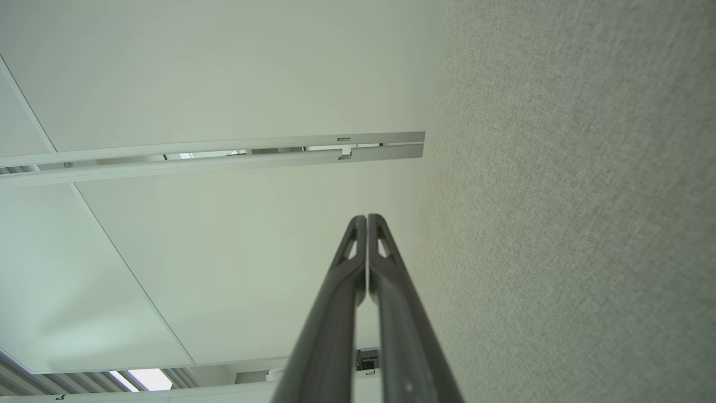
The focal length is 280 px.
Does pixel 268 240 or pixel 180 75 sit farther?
pixel 268 240

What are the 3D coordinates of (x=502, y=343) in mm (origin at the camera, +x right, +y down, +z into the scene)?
(114, 115, 218)

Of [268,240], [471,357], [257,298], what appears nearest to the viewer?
[471,357]

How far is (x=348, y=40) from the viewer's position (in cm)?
61.8

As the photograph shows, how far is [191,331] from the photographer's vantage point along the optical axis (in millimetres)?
1127

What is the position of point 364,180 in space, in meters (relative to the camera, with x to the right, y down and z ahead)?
(0.017, -0.058, 0.818)

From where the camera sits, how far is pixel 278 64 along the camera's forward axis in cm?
63.6

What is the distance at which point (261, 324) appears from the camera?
1.142m

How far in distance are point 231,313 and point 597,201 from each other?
1.231 meters

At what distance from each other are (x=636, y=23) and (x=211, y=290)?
1.191 m

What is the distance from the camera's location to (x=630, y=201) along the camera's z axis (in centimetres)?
11.6

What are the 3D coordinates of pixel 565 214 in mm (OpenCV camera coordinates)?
(114, 8, 152)

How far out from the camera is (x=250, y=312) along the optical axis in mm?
1094

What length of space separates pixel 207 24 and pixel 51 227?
80.5 centimetres

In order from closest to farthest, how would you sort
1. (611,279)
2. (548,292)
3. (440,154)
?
(611,279)
(548,292)
(440,154)

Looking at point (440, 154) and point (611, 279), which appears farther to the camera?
point (440, 154)

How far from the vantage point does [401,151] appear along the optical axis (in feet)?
2.544

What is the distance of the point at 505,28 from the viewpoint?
193 millimetres

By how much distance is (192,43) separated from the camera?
600 mm

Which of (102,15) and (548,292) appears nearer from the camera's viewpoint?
(548,292)

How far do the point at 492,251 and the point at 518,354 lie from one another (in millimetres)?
77

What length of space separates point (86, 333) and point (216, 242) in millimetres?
804

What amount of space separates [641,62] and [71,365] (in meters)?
1.964
